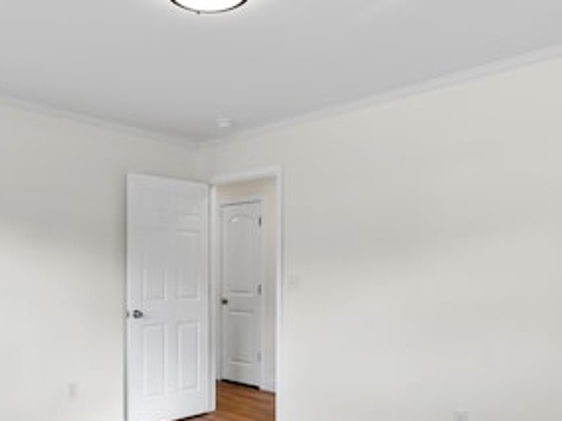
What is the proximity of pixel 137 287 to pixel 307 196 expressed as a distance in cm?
152

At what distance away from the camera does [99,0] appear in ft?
7.87

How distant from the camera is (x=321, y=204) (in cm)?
405

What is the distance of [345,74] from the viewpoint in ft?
11.1

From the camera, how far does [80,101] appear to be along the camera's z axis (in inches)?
147

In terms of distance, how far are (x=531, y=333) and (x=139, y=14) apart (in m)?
2.58

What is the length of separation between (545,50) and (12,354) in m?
3.67

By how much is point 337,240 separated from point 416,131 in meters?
0.89

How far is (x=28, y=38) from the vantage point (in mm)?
2734

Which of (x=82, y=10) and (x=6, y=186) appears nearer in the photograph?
(x=82, y=10)

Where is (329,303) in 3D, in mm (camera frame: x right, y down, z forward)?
(332, 681, 3920)

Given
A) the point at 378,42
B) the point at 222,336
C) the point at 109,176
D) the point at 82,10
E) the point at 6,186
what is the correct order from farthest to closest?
1. the point at 222,336
2. the point at 109,176
3. the point at 6,186
4. the point at 378,42
5. the point at 82,10

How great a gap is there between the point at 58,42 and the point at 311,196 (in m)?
2.05

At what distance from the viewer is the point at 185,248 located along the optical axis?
15.2ft

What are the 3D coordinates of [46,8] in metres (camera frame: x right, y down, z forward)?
(-1.06, -0.89, 2.45)

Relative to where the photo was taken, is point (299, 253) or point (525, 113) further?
point (299, 253)

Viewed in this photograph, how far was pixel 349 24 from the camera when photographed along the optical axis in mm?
2732

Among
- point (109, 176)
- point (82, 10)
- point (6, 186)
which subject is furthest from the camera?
point (109, 176)

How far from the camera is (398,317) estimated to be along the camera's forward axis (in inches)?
140

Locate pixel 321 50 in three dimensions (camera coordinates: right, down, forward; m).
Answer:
(0.20, -0.83, 3.02)

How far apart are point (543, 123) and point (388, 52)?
35.9 inches

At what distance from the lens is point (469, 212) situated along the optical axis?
334 cm

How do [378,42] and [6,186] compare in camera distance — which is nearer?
[378,42]
